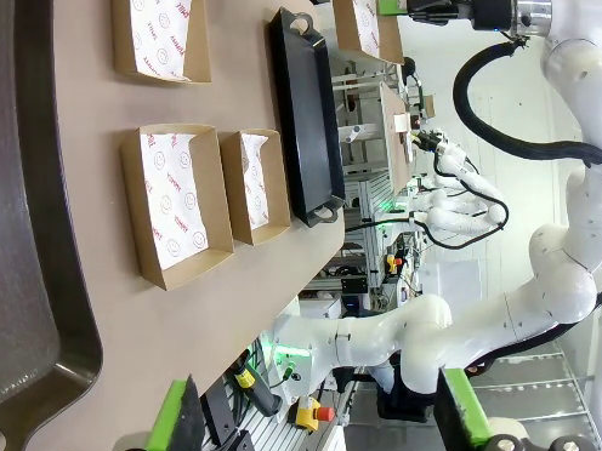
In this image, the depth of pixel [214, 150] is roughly 47.4 cm.
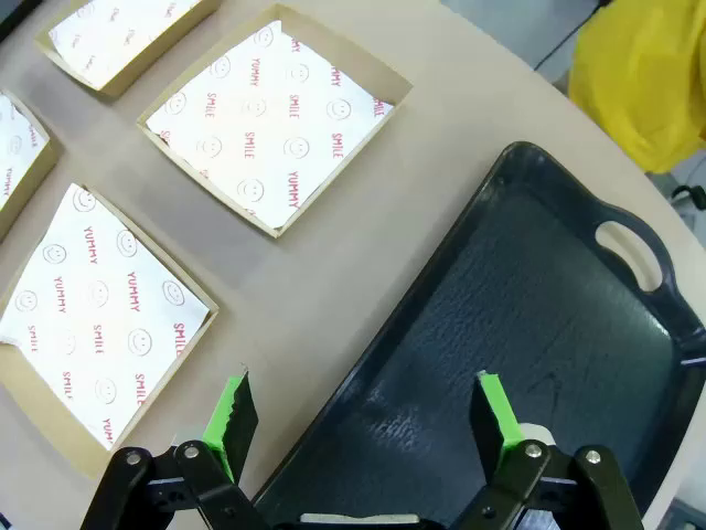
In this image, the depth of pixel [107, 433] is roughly 22.0 cm.
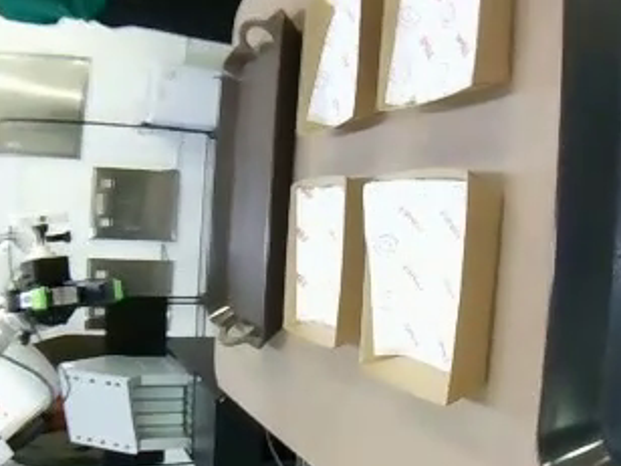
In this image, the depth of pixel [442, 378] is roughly 44.6 cm.
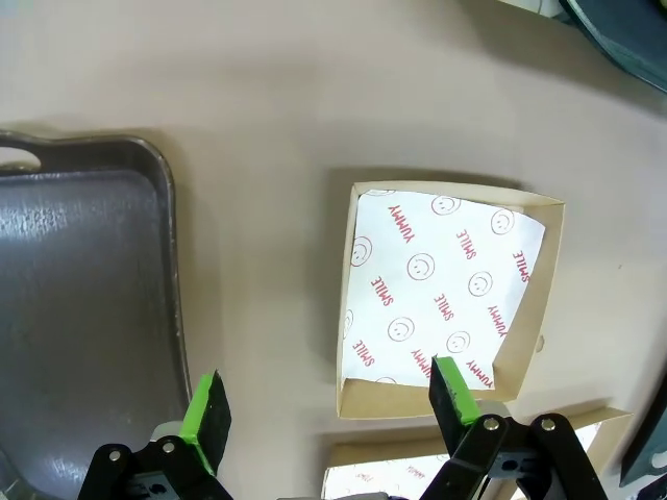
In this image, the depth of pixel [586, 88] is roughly 20.6 cm.
